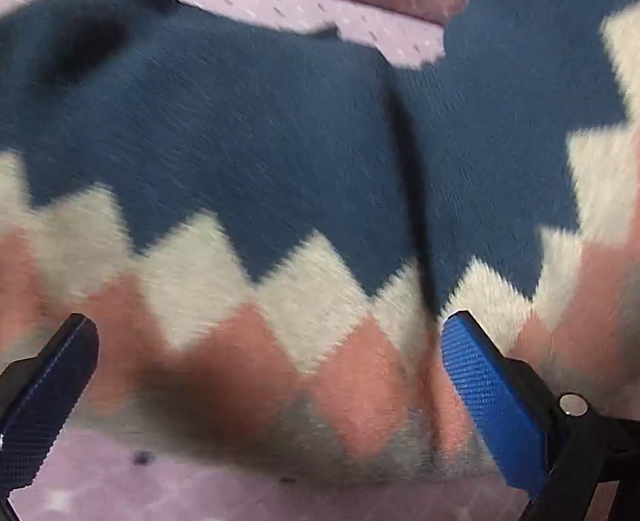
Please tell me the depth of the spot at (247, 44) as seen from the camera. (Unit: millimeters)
233 mm

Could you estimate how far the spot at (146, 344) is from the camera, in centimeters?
13.1 cm

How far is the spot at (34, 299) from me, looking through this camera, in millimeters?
116 mm

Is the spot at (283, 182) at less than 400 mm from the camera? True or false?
true

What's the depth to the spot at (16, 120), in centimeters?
14.2 cm

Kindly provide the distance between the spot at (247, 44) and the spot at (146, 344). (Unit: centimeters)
19.1 cm

